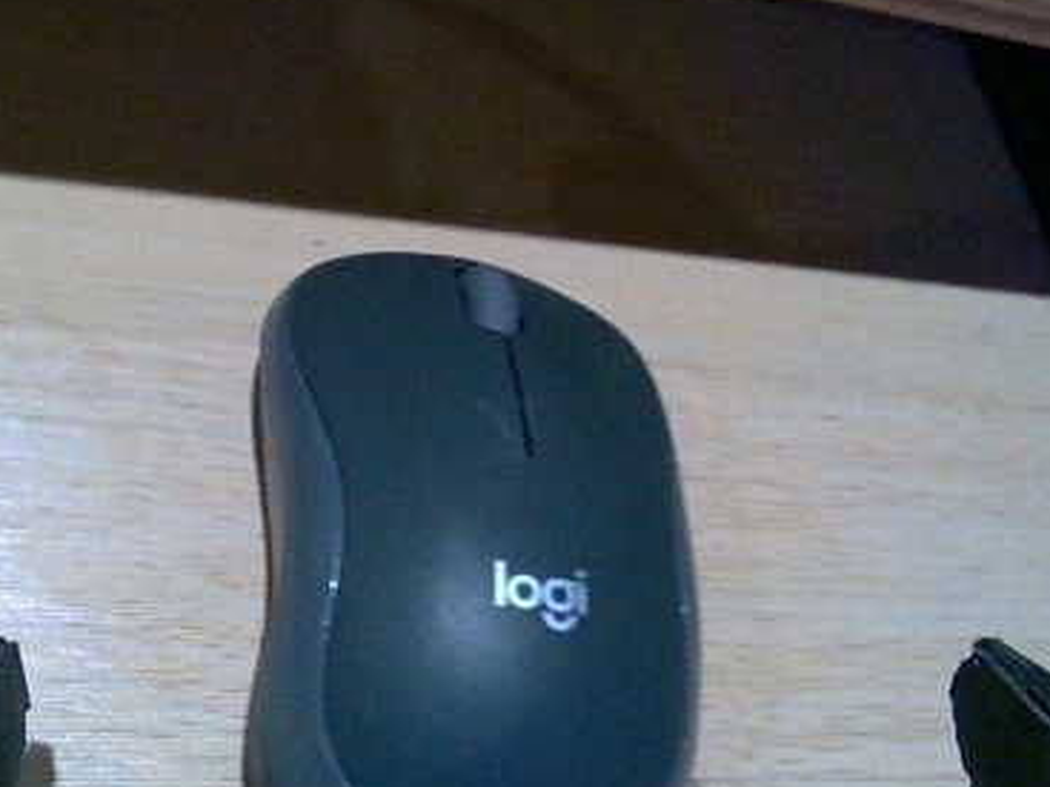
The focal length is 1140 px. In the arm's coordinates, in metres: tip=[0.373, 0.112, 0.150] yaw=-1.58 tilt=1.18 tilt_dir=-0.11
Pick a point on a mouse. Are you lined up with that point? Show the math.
Mouse: at (476, 590)
Where the gripper would land if it went straight down: (422, 753)
Offset right in the picture ~ 0.005 m
Offset up in the picture ~ 0.017 m
Picture right, in the arm's axes = (cos(yaw), sin(yaw)) = (cos(-1.58), sin(-1.58)) = (-0.009, -1.000)
Picture up, in the arm's axes = (-sin(yaw), cos(yaw)) = (1.000, -0.009)
Move = offset right * picture right + offset up * picture up = 0.005 * (-0.009, -1.000) + 0.017 * (1.000, -0.009) = (0.017, -0.005) m
Goal = tip + move = (0.373, 0.112) + (0.017, -0.005) = (0.390, 0.107) m
Distance to move = sqrt(0.017**2 + (-0.005)**2) = 0.018 m
Lined up (within 0.02 m)? 0.018 < 0.02, so yes
